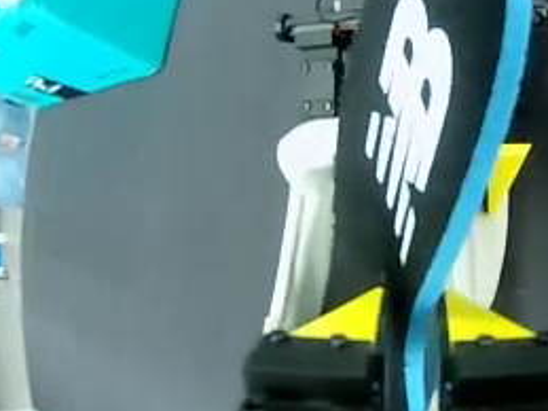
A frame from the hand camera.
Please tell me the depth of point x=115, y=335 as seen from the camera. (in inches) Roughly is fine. It's 15 inches away.
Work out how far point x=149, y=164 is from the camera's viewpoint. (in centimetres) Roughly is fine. 38 centimetres.
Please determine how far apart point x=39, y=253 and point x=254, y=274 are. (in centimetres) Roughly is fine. Approximately 35 centimetres.
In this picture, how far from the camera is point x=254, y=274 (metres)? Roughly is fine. Somewhere near 0.30 metres.
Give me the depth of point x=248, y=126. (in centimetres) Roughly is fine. It's about 32 centimetres away.
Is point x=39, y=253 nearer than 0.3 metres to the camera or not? no
